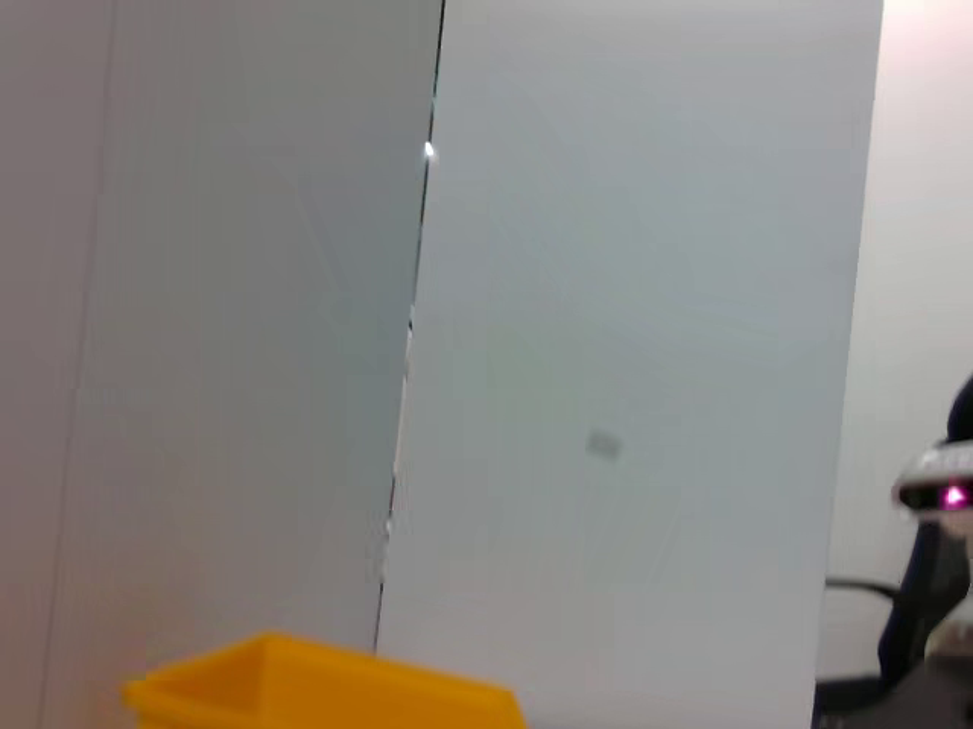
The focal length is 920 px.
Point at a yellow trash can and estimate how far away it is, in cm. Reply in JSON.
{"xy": [327, 691], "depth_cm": 61.2}
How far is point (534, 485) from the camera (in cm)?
86.5
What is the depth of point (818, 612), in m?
0.80
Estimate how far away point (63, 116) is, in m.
0.50
